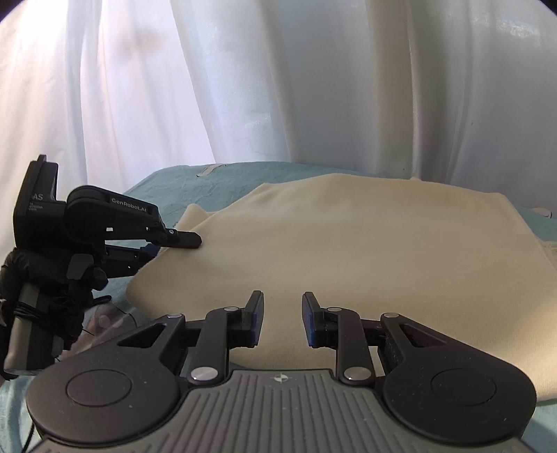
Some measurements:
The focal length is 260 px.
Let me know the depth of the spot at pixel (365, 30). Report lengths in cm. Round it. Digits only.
27
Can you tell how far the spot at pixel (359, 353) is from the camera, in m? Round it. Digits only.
0.06
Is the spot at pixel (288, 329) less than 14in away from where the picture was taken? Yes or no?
yes
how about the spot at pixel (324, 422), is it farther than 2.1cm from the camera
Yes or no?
yes
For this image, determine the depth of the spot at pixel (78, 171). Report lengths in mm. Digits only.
495
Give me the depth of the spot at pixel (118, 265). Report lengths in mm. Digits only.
223
